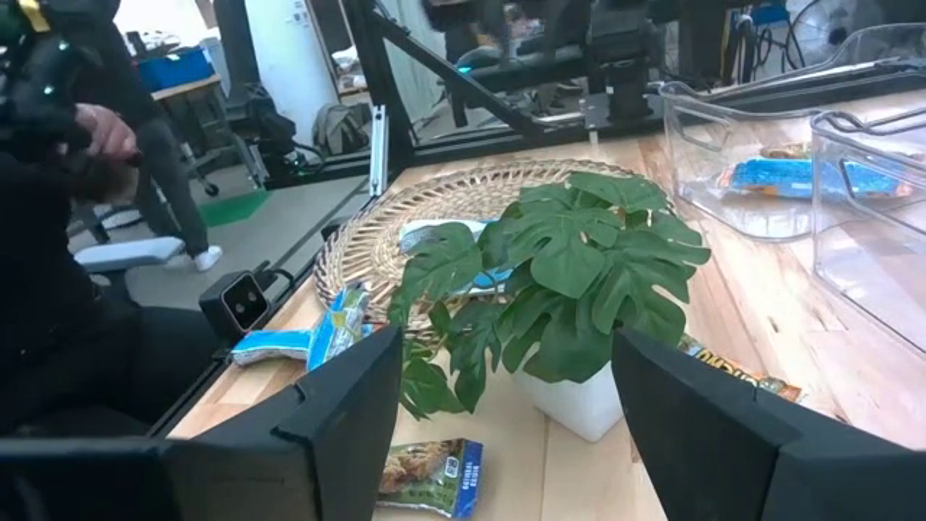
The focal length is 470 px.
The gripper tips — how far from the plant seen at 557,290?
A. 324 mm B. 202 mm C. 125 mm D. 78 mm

D. 78 mm

